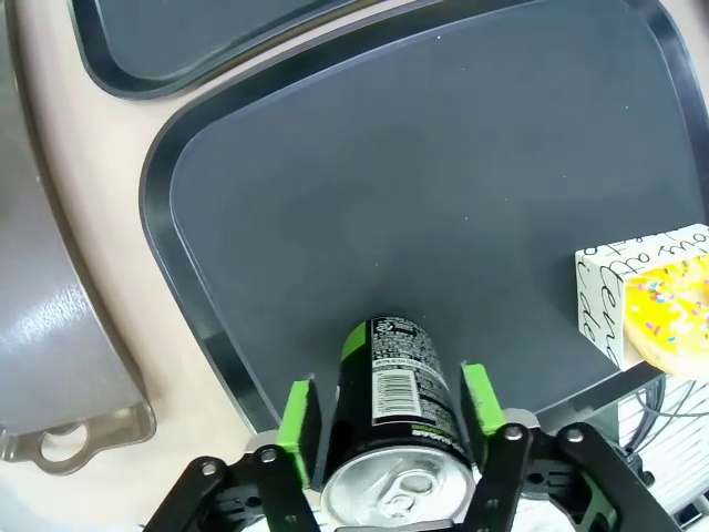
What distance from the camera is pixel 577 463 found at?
0.082m

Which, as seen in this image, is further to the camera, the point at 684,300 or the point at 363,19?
the point at 363,19

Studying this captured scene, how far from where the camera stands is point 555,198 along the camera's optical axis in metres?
0.199

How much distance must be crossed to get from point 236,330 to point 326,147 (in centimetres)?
11.5

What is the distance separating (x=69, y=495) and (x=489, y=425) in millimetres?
438

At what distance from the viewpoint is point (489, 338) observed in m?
0.222

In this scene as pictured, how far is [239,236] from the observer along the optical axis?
0.212 metres

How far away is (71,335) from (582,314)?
338 millimetres

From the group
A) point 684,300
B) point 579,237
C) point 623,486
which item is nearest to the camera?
point 623,486

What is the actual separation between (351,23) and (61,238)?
0.216m

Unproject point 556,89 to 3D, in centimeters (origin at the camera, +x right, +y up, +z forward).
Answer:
(10.9, 9.8, 18.1)

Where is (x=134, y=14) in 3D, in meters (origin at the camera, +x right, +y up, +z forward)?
(-0.130, 0.152, 0.178)

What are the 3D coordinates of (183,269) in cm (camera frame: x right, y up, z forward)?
(-9.8, 0.1, 21.7)

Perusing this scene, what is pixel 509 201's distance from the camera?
201mm

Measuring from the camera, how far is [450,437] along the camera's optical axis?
114 millimetres

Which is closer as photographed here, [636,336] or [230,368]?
[636,336]

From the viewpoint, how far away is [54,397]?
254 millimetres

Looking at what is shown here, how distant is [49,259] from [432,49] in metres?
0.274

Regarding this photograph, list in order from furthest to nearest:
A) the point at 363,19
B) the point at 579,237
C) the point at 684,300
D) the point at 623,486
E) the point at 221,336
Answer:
1. the point at 221,336
2. the point at 579,237
3. the point at 363,19
4. the point at 684,300
5. the point at 623,486

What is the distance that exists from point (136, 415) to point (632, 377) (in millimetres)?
345

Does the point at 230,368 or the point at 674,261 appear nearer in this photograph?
the point at 674,261

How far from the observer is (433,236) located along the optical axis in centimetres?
20.8

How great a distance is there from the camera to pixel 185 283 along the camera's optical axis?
21.8cm
